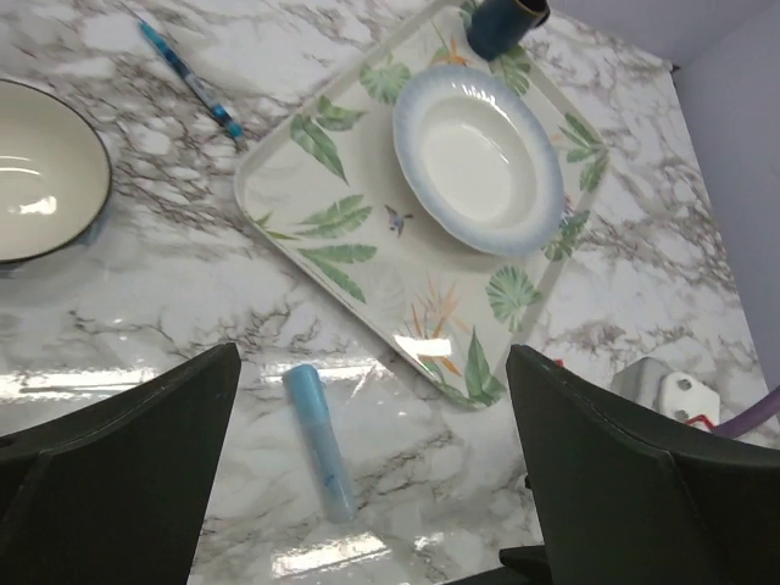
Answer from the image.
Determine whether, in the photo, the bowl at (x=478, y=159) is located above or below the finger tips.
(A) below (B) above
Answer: (B) above
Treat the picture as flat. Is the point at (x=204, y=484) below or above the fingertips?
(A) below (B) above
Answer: (A) below
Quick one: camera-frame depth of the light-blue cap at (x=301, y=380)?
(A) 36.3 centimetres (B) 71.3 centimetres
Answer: (A) 36.3 centimetres
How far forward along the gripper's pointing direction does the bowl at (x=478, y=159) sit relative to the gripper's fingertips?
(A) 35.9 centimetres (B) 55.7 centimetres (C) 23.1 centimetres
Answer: (A) 35.9 centimetres
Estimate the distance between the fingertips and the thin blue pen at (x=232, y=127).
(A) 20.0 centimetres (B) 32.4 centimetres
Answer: (B) 32.4 centimetres
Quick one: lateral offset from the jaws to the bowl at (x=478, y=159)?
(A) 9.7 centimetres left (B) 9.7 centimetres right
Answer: (B) 9.7 centimetres right
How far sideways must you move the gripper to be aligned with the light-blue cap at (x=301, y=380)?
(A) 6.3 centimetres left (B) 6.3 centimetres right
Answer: (A) 6.3 centimetres left
